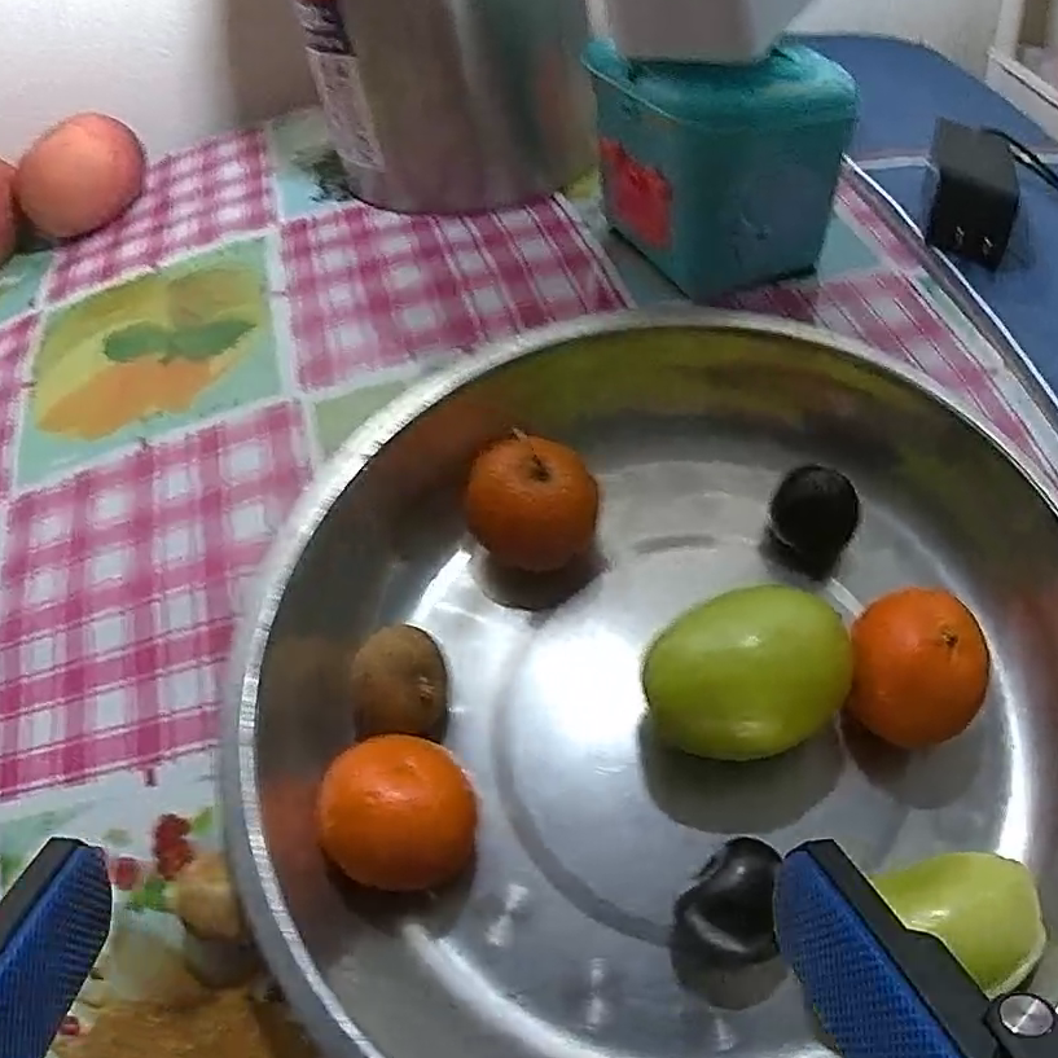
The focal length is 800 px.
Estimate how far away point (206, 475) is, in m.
0.267
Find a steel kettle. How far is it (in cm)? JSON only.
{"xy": [473, 30], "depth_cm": 24.5}
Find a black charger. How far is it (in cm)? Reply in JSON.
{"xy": [969, 165], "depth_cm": 23.8}
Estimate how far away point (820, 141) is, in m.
0.209
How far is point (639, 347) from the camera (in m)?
0.224
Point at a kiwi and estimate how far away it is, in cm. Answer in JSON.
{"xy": [400, 672], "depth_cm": 19.4}
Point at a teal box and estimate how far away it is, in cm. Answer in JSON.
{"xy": [716, 158], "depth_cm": 21.2}
